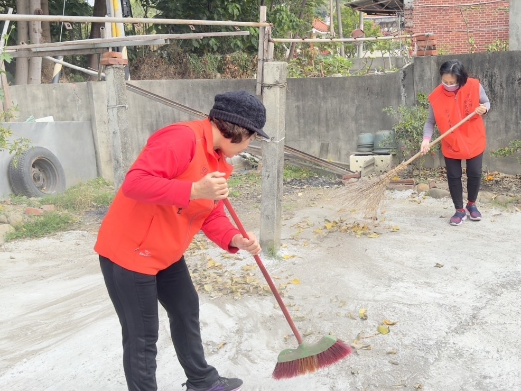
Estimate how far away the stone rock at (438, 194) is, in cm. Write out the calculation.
Endpoints: (427, 192), (450, 195)
Real span: about 27.7 cm
Apparent span = sqrt((450 - 427)^2 + (195 - 192)^2) = 23 px
Focal length: about 600 px
Depth = focal length * real span / apparent span = 600 * 27.7 / 23 = 722.6 cm
